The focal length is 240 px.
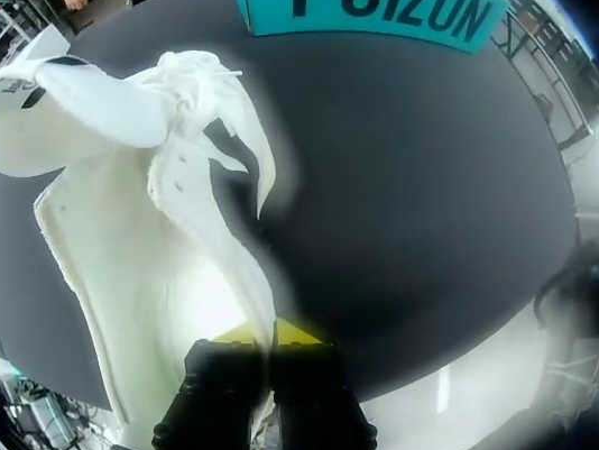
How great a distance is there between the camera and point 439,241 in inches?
7.39

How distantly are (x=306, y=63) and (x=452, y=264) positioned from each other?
0.807 feet

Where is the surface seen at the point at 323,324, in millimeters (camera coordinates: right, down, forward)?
(20, 76, 169)

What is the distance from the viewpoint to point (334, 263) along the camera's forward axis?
17.8 centimetres

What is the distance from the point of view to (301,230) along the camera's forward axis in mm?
180

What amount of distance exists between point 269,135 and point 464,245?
20.9 cm

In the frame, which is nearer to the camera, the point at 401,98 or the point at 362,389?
the point at 362,389

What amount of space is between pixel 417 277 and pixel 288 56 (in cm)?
25.3

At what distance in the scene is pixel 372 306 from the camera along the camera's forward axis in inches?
6.85

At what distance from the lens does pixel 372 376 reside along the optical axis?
0.16 meters

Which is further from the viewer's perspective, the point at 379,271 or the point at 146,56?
the point at 146,56

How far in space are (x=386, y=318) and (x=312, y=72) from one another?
24.0 centimetres

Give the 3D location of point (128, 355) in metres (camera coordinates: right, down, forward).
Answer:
(-0.123, 0.097, 0.121)

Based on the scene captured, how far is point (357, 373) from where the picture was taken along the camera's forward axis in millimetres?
164

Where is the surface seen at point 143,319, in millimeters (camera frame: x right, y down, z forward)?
(-109, 67, 132)

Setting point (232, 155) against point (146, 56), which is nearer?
point (232, 155)

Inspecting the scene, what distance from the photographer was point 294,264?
0.576 feet

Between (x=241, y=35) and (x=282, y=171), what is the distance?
0.656 ft

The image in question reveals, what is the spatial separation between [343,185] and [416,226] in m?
0.07

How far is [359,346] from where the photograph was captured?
16.8cm

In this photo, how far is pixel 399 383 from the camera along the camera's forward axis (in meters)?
0.17
